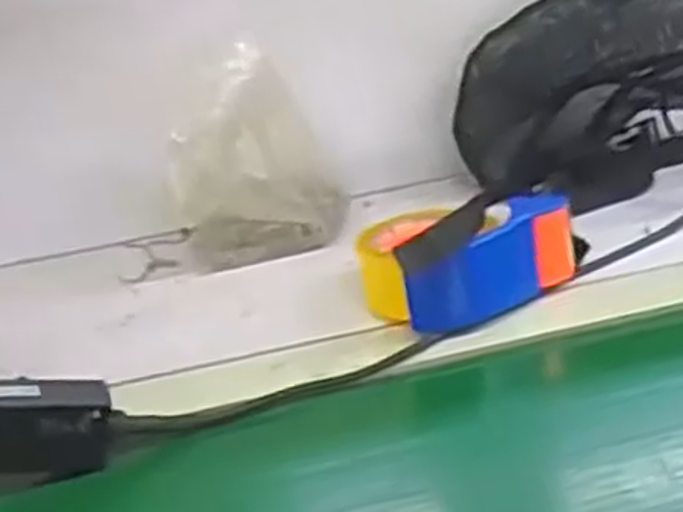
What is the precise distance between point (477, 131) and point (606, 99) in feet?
0.510

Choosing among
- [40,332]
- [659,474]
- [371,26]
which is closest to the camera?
[659,474]

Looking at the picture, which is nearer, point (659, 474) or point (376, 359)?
point (659, 474)

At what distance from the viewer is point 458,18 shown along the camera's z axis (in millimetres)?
1179

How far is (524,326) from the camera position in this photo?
29.88 inches

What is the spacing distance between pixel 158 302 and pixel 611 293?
35.2 cm

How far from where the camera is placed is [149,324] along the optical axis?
0.772m

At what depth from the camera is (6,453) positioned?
61.3 centimetres

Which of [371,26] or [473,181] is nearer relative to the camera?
[473,181]

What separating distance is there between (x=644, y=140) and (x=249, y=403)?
49.1cm

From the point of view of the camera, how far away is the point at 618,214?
0.878 metres

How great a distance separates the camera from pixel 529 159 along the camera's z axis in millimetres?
935

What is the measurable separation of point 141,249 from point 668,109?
1.605 feet

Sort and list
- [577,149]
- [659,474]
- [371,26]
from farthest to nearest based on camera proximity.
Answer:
[371,26], [577,149], [659,474]

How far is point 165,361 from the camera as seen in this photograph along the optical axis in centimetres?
72.2

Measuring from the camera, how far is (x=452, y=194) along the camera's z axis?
909 mm

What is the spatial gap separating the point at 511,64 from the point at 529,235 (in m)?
0.236

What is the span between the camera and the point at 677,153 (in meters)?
0.927

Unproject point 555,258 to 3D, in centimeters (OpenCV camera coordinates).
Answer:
(15.5, 0.2, 74.6)

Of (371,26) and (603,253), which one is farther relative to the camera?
(371,26)

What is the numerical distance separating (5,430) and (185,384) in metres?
0.127

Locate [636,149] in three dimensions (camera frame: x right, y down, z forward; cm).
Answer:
(27.4, -9.9, 95.5)

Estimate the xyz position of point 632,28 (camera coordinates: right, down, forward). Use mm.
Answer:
(252, -197, 892)
